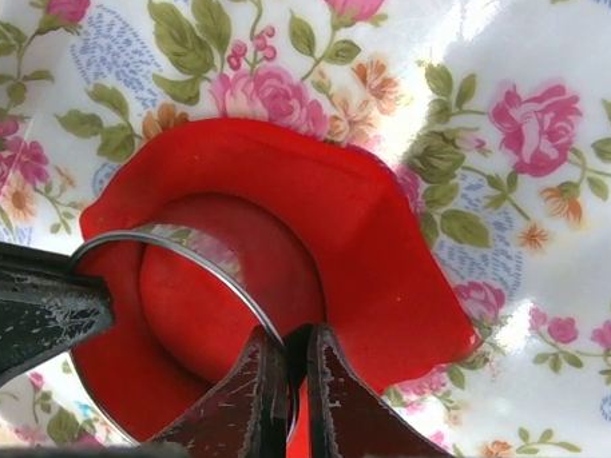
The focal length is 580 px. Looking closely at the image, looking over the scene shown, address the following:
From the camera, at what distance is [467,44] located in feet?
0.396

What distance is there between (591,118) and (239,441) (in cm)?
9.4

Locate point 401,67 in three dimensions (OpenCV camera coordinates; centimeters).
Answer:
(2.1, -3.5, 12.8)

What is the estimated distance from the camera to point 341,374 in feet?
0.336

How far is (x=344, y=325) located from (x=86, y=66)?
100 mm

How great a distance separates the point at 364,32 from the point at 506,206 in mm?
50

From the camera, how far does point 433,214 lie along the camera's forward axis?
13.8 centimetres

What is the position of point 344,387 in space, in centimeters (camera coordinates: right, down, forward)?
(0.7, 2.7, 9.6)

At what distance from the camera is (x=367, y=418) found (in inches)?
3.28

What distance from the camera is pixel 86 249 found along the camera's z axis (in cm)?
14.6

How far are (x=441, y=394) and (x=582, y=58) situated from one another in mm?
92

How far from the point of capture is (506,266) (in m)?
0.136

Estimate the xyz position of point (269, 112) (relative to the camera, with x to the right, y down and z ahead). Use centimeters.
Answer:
(-0.9, -2.8, 14.4)

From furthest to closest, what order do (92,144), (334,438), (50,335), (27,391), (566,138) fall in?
(27,391)
(92,144)
(50,335)
(566,138)
(334,438)

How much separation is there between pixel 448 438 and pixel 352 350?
0.038m

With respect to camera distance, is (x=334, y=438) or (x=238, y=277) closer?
(x=334, y=438)

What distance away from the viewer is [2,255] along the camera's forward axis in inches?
5.37

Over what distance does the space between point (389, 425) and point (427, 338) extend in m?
0.072

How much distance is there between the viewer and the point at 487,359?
5.79 inches

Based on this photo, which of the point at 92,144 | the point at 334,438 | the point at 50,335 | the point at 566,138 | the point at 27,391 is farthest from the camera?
the point at 27,391

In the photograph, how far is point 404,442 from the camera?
7.4 cm

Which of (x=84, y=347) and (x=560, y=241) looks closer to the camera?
(x=560, y=241)

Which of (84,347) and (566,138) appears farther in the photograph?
(84,347)
